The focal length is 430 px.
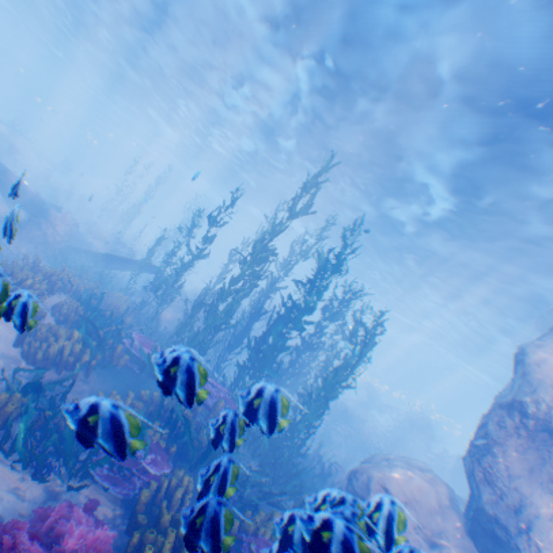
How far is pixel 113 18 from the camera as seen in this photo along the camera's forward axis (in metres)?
24.9

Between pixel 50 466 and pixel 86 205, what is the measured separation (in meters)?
48.4

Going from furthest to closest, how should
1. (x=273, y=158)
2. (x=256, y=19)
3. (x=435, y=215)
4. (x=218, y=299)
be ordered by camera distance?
(x=273, y=158), (x=435, y=215), (x=256, y=19), (x=218, y=299)

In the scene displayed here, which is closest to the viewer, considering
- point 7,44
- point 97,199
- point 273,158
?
point 273,158

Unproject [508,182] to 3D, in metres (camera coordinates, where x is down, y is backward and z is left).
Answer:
(-3.30, -16.26, -7.91)

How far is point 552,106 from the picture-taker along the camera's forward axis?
12123 mm

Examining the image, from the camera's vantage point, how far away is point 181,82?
27.6m

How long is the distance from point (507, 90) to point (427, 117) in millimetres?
3340

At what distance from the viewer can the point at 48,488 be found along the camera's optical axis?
21.0 feet

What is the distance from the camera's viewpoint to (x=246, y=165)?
35728 mm

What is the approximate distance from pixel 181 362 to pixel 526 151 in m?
14.1

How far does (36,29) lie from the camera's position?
39885 mm

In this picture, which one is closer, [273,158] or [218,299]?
[218,299]

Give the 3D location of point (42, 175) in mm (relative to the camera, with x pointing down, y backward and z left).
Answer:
(-8734, -35060, 20359)

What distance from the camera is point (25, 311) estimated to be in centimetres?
384

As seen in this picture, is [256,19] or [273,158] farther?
[273,158]

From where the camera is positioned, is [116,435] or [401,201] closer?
[116,435]

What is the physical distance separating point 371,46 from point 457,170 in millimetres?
6085

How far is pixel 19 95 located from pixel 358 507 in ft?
216

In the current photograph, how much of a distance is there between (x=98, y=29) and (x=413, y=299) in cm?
3336

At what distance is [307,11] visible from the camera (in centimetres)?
1421

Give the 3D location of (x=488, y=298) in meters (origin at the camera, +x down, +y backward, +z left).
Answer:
(1.25, -28.22, -12.47)

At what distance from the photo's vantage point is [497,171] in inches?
632
